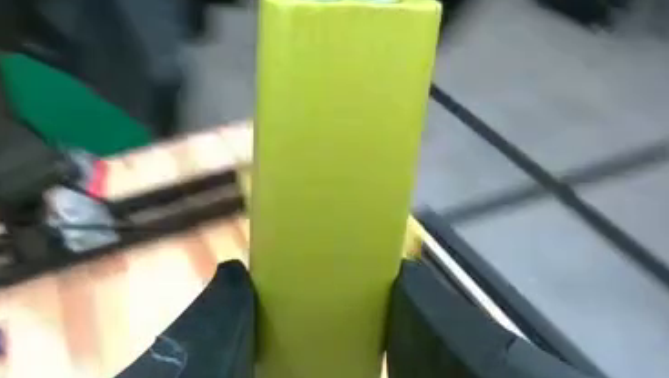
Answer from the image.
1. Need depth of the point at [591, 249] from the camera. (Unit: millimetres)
1886 millimetres
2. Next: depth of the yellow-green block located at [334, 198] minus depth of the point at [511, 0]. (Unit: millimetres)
-3470 millimetres
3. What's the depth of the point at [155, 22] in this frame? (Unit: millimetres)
91 millimetres
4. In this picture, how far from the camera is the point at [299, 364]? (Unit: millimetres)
97 millimetres
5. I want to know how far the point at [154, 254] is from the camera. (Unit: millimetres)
644 millimetres
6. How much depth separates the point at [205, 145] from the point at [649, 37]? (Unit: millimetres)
2291 millimetres
